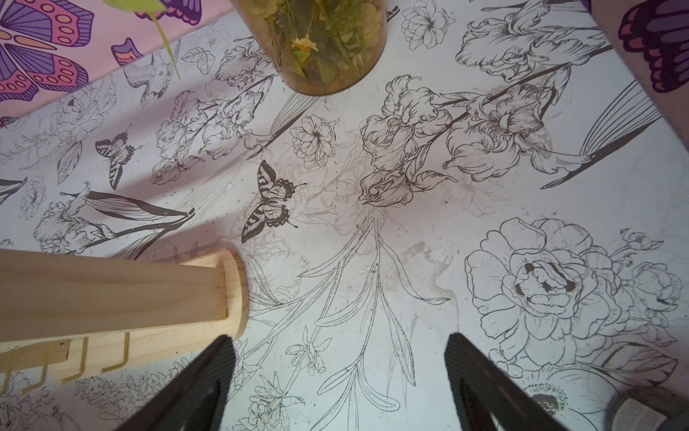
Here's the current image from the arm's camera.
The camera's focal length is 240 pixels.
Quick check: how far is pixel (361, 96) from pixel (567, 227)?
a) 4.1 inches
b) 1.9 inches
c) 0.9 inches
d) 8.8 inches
d)
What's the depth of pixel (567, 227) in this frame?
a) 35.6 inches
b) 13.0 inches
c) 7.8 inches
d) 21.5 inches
c)
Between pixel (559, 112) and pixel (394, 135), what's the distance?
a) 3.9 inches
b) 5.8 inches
b)
